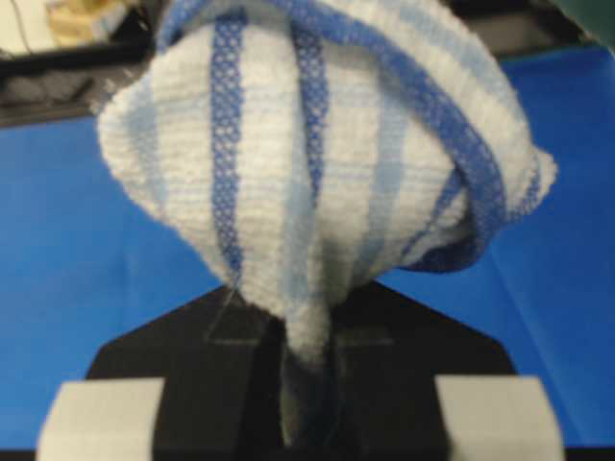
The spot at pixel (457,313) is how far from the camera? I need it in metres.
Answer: 0.428 metres
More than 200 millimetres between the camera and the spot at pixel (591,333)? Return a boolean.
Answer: true
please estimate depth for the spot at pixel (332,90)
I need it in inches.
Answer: 3.5 inches
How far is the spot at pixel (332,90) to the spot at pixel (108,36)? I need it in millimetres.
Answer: 766 millimetres
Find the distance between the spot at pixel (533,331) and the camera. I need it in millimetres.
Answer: 412 millimetres
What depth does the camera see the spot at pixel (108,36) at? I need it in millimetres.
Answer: 776 millimetres
